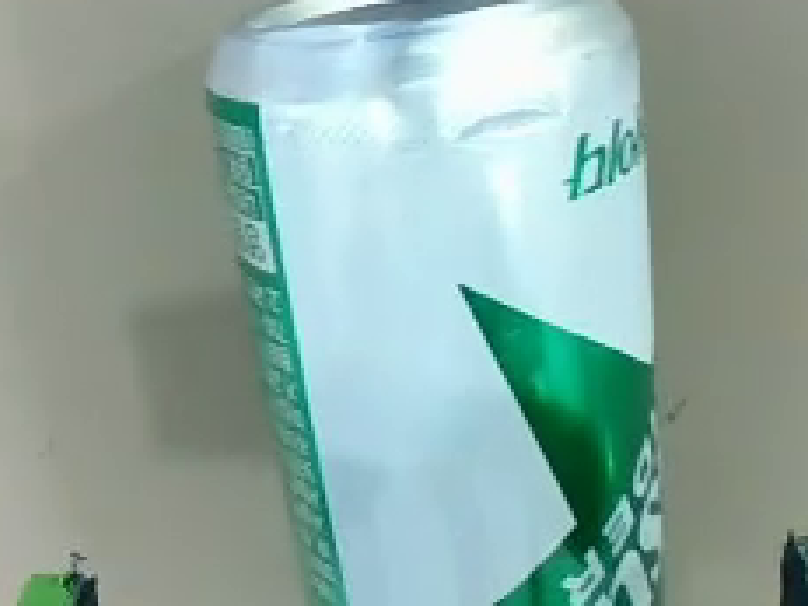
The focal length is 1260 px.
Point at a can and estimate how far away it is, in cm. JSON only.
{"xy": [428, 138], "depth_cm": 13.2}
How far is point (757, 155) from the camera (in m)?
0.182
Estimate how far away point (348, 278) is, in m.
0.138
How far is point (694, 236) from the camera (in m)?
0.186
